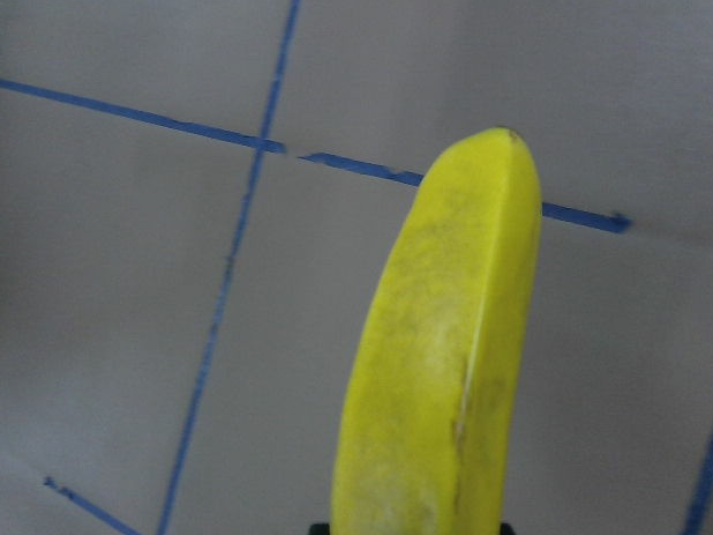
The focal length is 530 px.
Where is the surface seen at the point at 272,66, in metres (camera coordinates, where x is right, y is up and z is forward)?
(-0.076, 0.183, 0.485)

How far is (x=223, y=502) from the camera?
19.09 inches

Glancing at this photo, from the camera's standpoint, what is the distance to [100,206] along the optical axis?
0.560 m

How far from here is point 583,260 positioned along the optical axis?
1.241 feet

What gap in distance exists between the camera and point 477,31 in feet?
1.362

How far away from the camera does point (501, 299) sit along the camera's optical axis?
0.408ft

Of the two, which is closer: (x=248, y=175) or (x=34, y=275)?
(x=248, y=175)

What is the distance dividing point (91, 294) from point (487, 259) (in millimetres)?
532

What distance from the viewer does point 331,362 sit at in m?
0.450

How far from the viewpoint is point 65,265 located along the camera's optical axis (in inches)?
22.67

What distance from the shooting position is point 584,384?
14.73 inches

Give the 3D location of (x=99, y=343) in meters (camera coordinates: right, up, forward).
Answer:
(-0.264, -0.078, 0.551)

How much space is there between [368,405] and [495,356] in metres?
0.032

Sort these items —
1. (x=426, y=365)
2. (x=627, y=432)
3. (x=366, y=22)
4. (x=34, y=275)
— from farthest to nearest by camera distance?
(x=34, y=275) > (x=366, y=22) > (x=627, y=432) > (x=426, y=365)

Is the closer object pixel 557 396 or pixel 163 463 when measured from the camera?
pixel 557 396

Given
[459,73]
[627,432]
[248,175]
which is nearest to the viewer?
[627,432]

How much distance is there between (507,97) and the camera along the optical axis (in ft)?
1.326

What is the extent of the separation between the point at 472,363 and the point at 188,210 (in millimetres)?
447

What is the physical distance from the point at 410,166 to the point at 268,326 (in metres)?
0.186

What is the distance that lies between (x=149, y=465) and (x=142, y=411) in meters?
0.051

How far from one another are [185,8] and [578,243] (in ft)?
1.418

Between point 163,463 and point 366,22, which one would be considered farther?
point 163,463

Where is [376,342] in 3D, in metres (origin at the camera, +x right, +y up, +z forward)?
(0.005, -0.018, 0.131)
